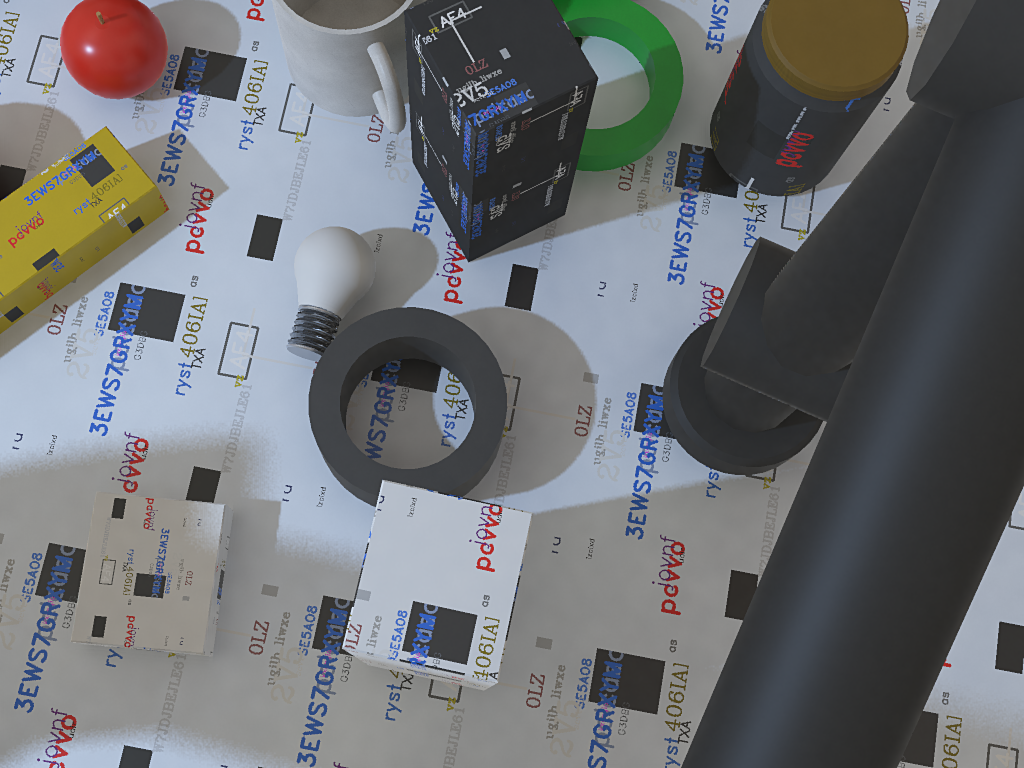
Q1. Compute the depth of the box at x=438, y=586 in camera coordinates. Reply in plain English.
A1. Relative to the camera, the box at x=438, y=586 sits at a depth of 22.2 in.

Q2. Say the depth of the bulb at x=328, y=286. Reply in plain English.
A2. The bulb at x=328, y=286 is at a depth of 29.9 in.

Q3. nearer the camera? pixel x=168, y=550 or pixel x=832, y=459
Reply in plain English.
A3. Checking pixel x=168, y=550 against pixel x=832, y=459, the one with less depth is pixel x=832, y=459.

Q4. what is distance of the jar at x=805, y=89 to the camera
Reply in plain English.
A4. The estimated depth of the jar at x=805, y=89 from the camera is 27.6 in.

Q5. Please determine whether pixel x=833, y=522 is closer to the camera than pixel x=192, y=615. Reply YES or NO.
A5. YES

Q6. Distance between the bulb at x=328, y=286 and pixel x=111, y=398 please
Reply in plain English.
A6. The bulb at x=328, y=286 and pixel x=111, y=398 sit about 5.8 in from each other.

